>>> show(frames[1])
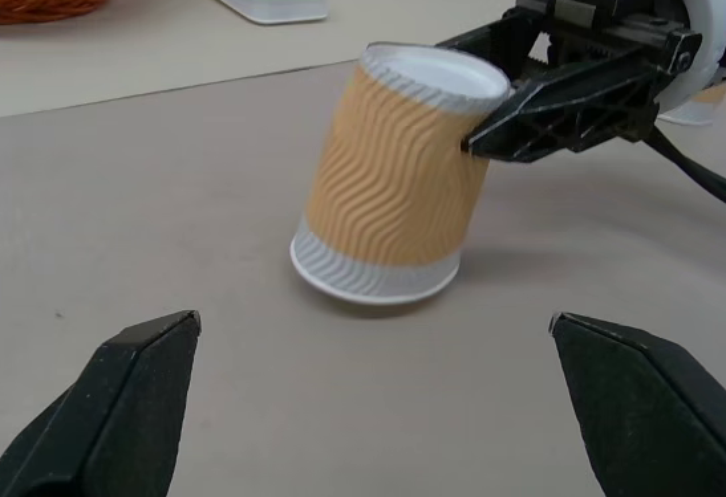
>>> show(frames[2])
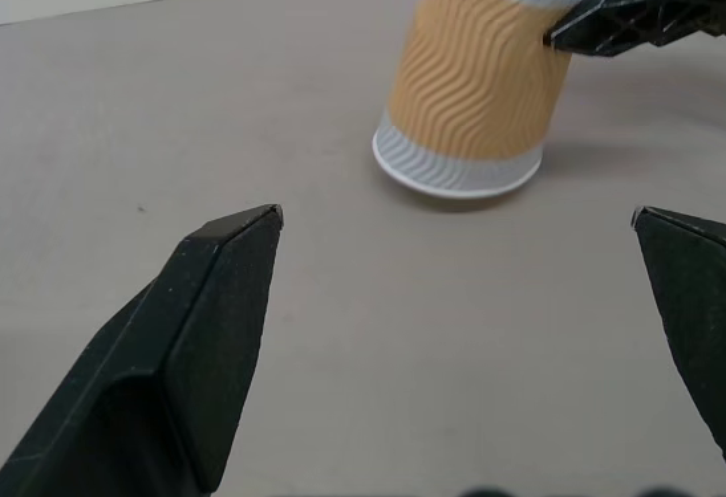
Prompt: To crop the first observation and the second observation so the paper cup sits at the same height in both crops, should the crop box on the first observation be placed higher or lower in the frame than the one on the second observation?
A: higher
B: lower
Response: B

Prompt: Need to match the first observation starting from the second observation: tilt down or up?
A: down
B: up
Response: B

